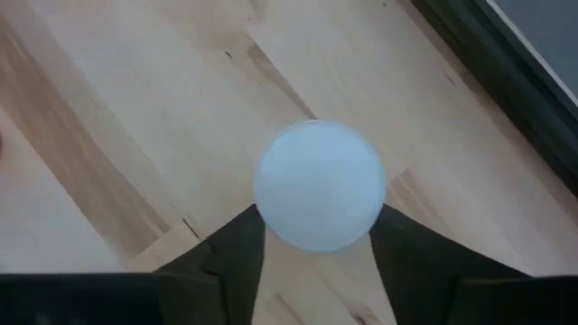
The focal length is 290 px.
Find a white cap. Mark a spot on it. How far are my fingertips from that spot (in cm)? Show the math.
Where the fingertips would meet: pixel (318, 213), depth ≈ 10.9 cm
White cap: pixel (320, 174), depth ≈ 9.1 cm
Ahead = object depth − fingertip depth = 9.1 − 10.9 = -1.8 cm
Right of the fingertips ≈ -0.1 cm
Down from the fingertips ≈ -1.5 cm
Total distance = √(ahead² + right² + down²) = √((-1.8)² + (-0.1)² + (-1.5)²) = 2.3 cm
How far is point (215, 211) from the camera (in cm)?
16.1
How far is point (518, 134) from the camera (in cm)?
18.0
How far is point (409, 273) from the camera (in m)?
0.07
